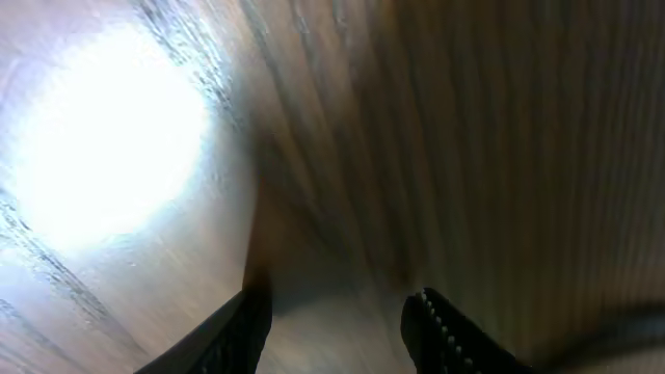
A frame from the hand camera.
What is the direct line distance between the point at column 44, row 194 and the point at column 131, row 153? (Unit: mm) 22 mm
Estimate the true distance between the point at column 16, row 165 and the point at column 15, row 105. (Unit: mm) 13 mm
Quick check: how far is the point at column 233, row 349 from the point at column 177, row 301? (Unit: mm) 28 mm
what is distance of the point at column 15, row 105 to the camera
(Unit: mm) 62 mm
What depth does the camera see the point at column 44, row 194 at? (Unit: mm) 72 mm
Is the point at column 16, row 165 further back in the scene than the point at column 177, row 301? nope
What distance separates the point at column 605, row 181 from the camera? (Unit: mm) 88 mm
